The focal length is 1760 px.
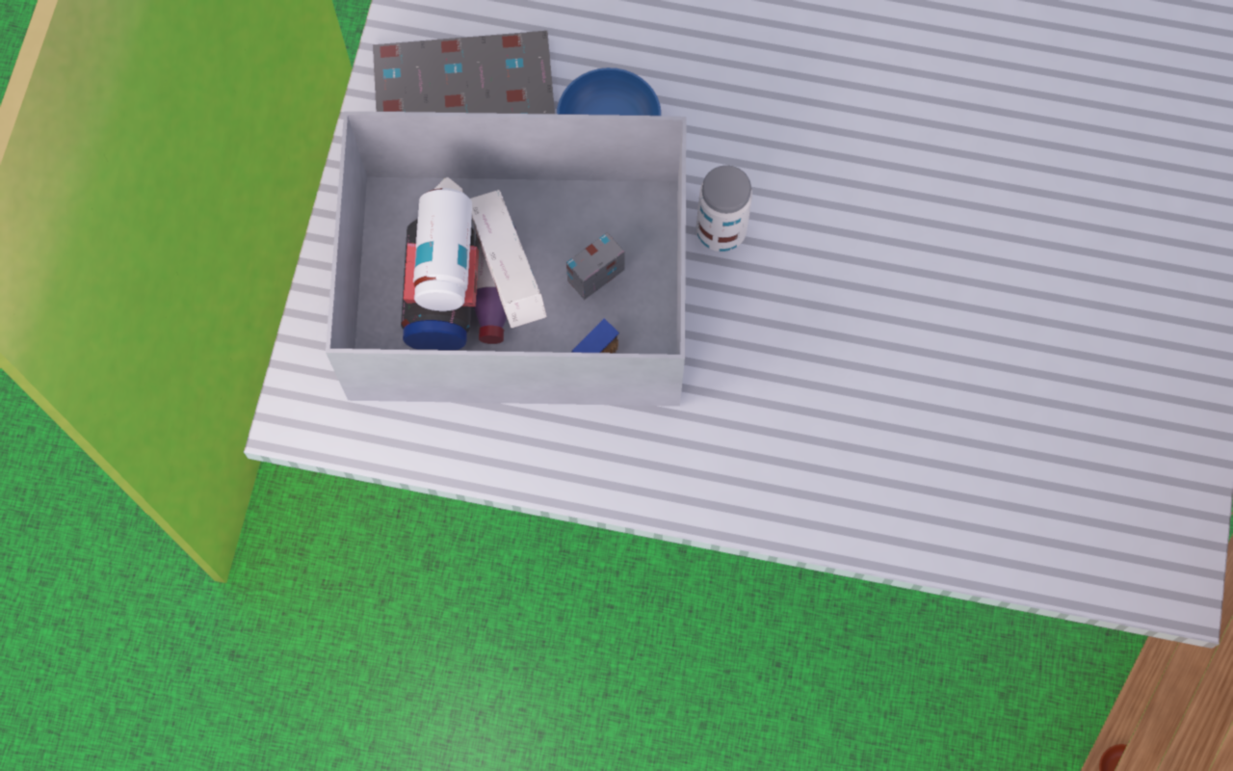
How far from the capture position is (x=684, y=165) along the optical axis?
2028 mm

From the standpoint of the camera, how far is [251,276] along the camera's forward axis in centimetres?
273.5

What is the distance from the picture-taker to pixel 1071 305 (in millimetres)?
2153

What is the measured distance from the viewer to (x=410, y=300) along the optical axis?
205.5 cm

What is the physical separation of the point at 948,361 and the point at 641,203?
1.400ft

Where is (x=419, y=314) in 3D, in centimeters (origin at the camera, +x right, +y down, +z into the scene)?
(-23.1, -8.3, 206.3)

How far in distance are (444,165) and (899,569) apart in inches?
29.11

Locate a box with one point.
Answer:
(507, 259)

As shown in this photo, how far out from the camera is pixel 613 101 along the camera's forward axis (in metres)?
2.240

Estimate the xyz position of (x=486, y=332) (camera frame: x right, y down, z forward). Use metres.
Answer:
(-0.155, -0.063, 2.099)

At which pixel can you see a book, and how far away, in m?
(465, 75), 2.245 m

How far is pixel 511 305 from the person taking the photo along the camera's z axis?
1.973m

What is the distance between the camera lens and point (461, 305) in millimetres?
2021

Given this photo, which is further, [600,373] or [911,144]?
[911,144]

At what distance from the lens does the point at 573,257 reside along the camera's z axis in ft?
6.912

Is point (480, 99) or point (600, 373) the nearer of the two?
point (600, 373)

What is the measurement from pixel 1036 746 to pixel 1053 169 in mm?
1068

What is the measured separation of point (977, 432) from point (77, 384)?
1.077 meters

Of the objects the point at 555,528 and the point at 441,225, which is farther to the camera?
the point at 555,528
